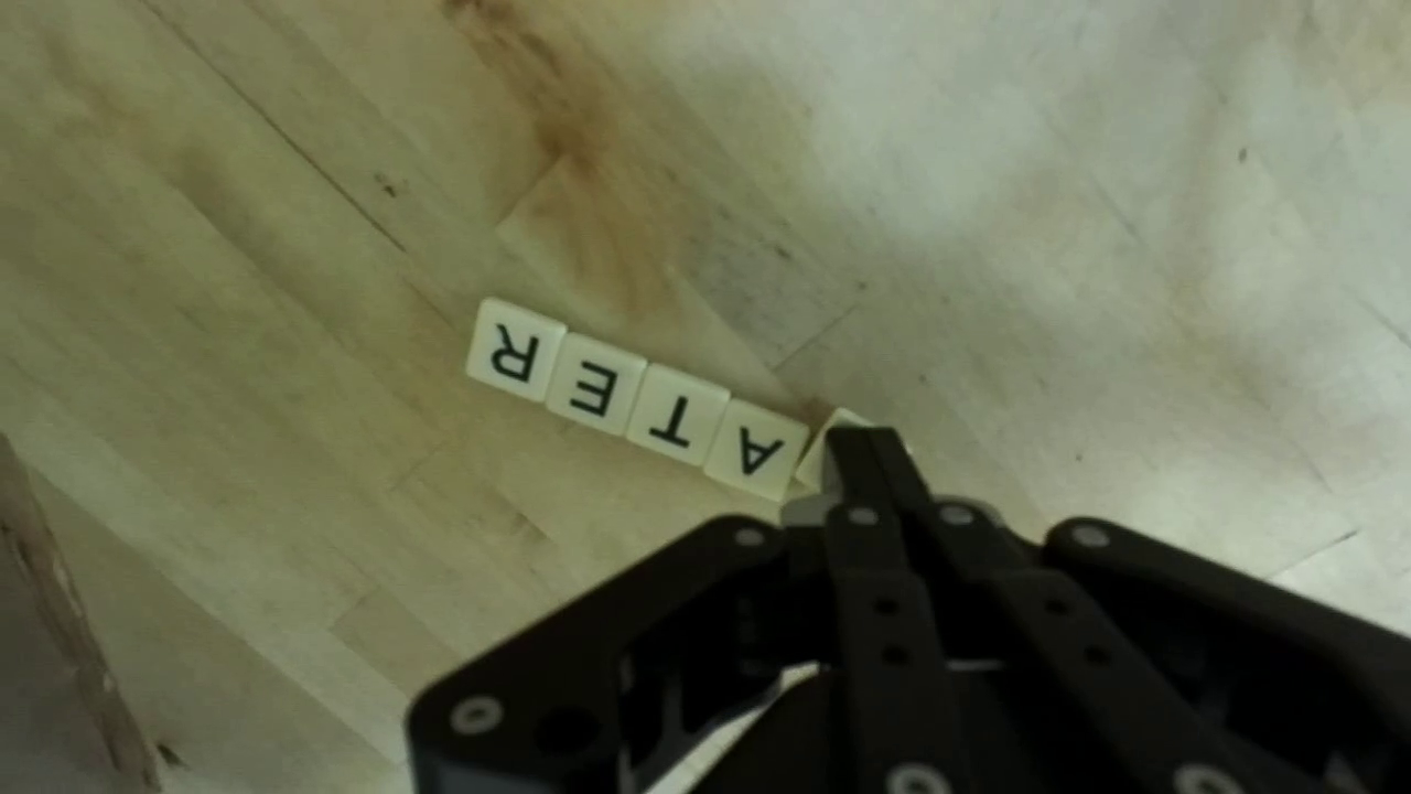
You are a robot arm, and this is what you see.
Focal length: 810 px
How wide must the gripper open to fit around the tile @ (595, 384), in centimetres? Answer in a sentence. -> To fit around the tile @ (595, 384), the fingers should spread 1.8 centimetres.
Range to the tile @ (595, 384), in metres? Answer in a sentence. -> From the lens, the tile @ (595, 384) is about 0.174 metres away.
